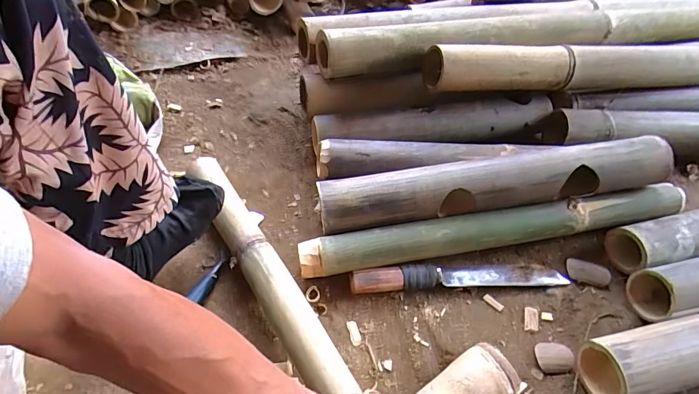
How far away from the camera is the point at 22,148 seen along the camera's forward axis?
0.33 meters

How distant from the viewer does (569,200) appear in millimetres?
670

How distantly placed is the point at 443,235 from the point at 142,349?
0.46 meters

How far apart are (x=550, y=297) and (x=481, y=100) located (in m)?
0.38

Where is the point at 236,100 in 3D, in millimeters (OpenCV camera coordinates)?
(-236, -201, 840)

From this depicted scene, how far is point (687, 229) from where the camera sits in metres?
0.64

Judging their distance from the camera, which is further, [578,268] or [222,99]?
[222,99]

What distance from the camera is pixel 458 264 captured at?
25.98 inches

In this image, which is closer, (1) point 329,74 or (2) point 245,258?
(2) point 245,258

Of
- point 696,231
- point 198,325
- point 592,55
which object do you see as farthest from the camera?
point 592,55

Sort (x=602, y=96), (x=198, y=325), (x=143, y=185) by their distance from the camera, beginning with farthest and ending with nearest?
(x=602, y=96) > (x=143, y=185) > (x=198, y=325)

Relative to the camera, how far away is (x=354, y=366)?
54.9cm

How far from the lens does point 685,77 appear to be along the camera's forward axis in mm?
834

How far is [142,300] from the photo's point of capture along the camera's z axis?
0.821 feet

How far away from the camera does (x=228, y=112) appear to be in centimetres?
82.6

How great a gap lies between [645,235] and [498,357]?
0.33 meters

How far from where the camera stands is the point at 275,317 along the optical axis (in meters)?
0.52

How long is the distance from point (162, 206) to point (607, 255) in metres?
0.69

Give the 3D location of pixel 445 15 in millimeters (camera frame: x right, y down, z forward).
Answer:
(188, -354, 785)

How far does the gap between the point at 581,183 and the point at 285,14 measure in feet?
2.47

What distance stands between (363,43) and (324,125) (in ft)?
0.51

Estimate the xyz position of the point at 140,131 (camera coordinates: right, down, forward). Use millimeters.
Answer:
(-229, -71, 440)

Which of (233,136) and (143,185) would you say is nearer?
(143,185)
